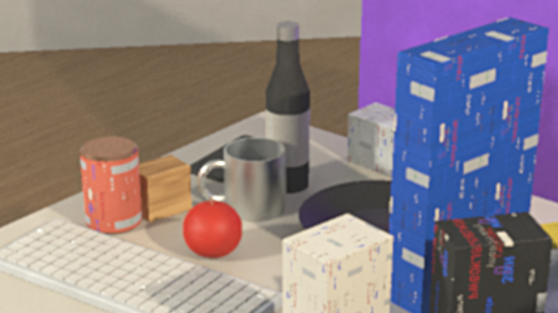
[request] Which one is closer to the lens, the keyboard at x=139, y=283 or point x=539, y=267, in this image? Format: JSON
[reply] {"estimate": "point x=539, y=267"}
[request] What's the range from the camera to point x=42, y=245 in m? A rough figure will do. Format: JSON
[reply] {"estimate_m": 1.5}
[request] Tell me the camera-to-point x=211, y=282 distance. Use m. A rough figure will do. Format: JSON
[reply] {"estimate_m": 1.4}
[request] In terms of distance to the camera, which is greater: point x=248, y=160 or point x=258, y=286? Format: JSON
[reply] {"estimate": "point x=248, y=160"}
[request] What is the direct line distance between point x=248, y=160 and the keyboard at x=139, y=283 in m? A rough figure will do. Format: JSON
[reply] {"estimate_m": 0.3}
